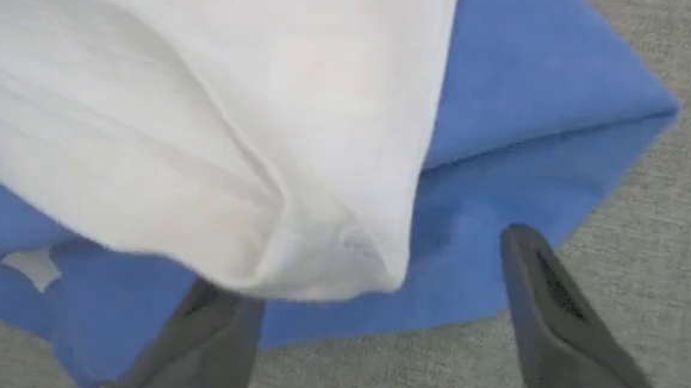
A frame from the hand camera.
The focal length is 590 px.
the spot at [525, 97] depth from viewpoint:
126 millimetres
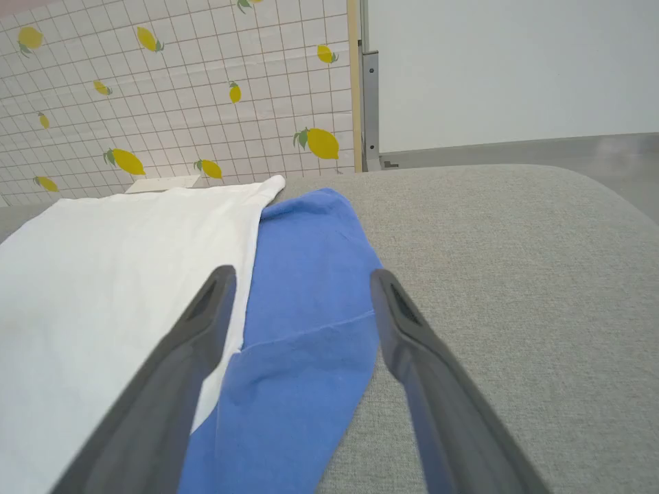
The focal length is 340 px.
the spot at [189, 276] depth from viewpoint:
298 millimetres
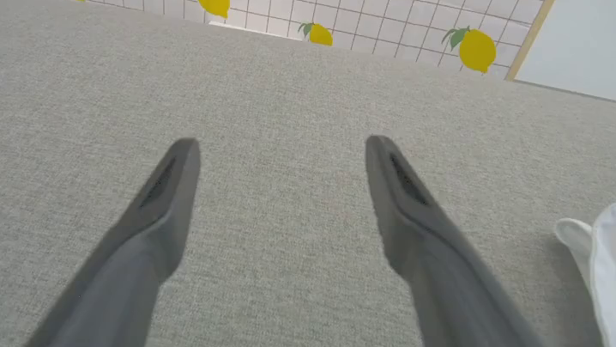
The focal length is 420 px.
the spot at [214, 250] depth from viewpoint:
218 millimetres
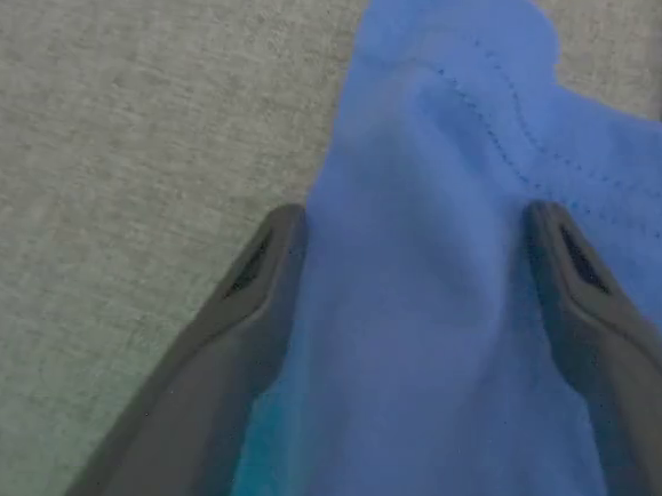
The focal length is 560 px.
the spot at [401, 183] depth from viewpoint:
110 millimetres
